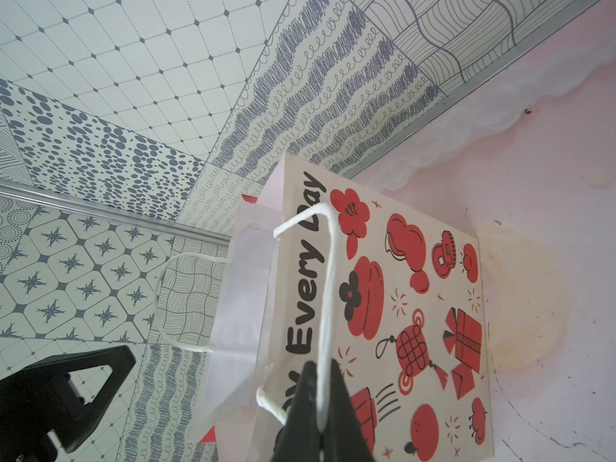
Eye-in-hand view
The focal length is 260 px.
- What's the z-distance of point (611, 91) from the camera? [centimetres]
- It's roughly 23.6 centimetres from the lens.
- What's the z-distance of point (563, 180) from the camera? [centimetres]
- It's roughly 25.3 centimetres from the lens.
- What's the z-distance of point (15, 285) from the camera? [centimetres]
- It's roughly 65.8 centimetres from the lens.
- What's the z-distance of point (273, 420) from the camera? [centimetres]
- It's roughly 13.6 centimetres from the lens.
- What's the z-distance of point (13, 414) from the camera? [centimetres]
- It's roughly 19.1 centimetres from the lens.
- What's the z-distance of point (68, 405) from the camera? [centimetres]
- It's roughly 20.2 centimetres from the lens.
